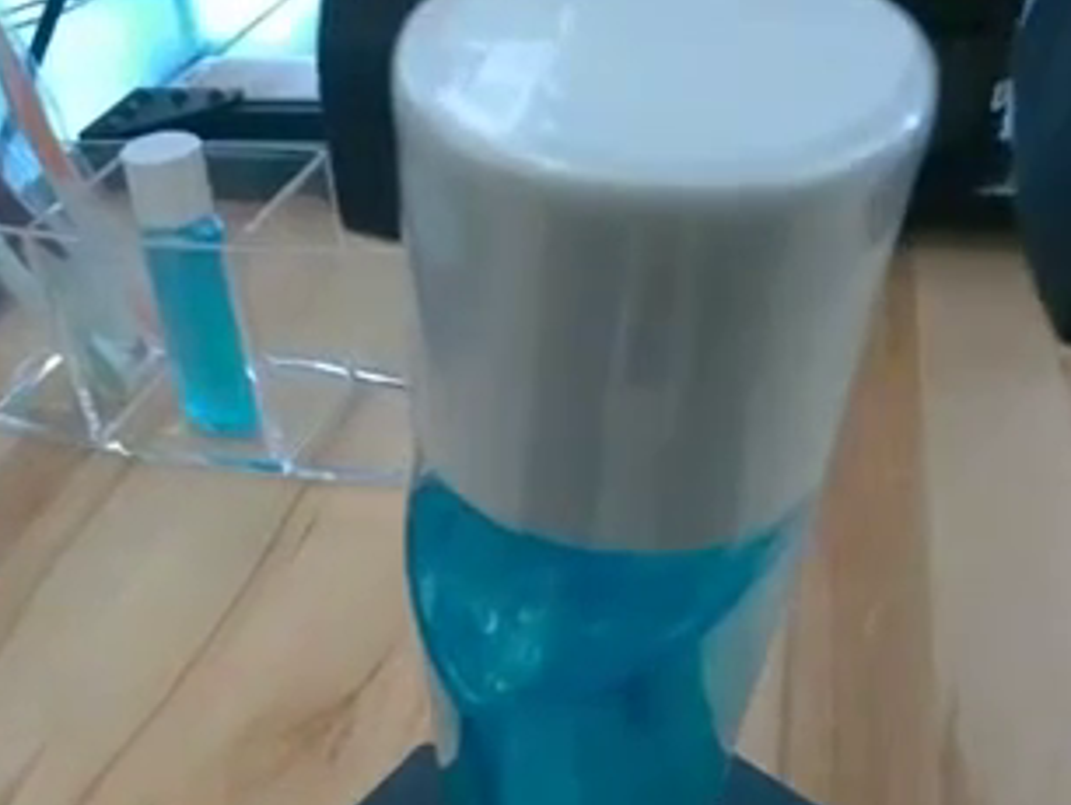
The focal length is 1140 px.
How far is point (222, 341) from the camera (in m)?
0.347
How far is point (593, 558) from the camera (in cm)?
5.4
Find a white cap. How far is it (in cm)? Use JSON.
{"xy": [166, 173], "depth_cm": 32.1}
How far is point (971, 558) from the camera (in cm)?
30.6
